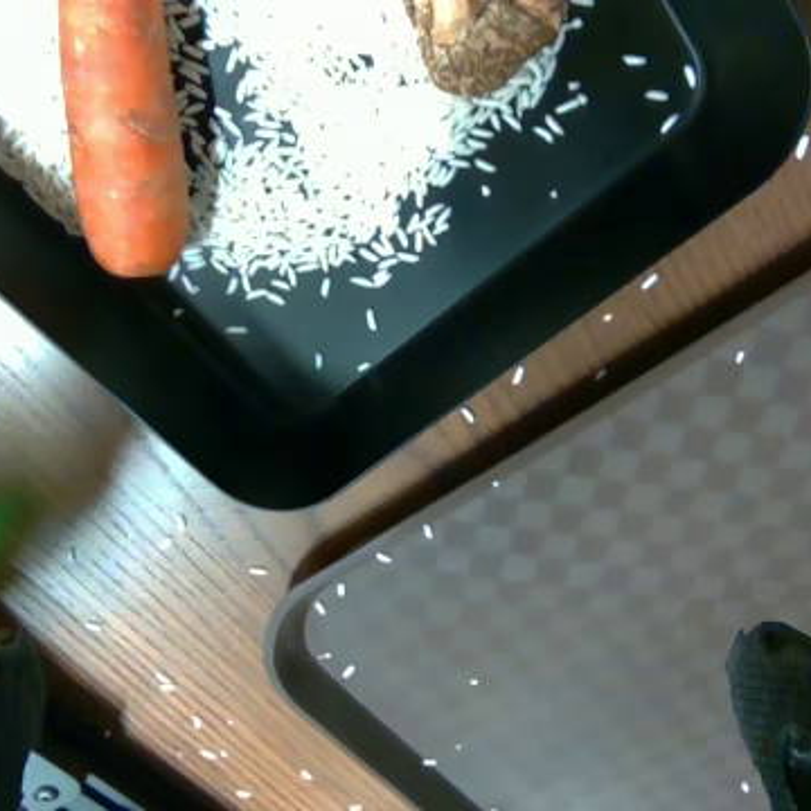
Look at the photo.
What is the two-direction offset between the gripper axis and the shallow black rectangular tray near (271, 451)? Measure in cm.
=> 3.7 cm to the left / 4.4 cm down
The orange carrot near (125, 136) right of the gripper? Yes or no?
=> no
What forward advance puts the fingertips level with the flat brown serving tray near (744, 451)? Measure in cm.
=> 15.2 cm
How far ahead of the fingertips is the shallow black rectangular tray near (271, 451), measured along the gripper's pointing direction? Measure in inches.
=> 5.3 in
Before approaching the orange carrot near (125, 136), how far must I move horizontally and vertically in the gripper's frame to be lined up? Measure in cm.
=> 6.4 cm to the left / 5.3 cm up
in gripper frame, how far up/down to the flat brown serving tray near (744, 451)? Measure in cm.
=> 5.4 cm down
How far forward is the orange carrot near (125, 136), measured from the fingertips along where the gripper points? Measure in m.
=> 0.118 m
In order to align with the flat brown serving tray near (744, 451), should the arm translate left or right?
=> right
